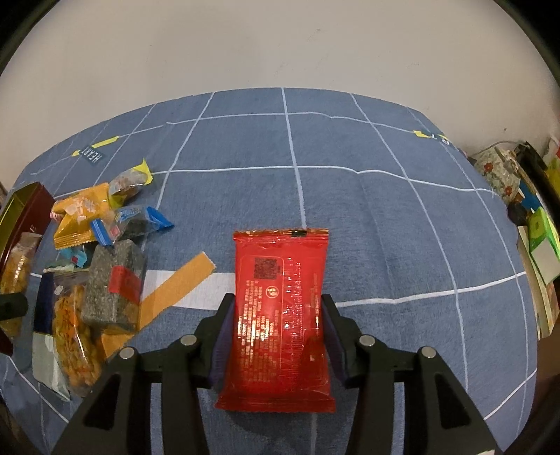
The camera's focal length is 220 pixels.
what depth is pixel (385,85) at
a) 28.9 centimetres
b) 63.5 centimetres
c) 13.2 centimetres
a
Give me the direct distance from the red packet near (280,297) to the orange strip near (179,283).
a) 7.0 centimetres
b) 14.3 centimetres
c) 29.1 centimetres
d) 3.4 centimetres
a
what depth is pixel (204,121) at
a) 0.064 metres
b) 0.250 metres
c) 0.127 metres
b
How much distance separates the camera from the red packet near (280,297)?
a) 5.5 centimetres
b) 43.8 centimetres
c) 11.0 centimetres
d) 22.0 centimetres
c
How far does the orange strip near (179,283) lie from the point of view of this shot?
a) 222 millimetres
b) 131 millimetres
b
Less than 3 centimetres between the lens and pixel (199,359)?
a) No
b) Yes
a
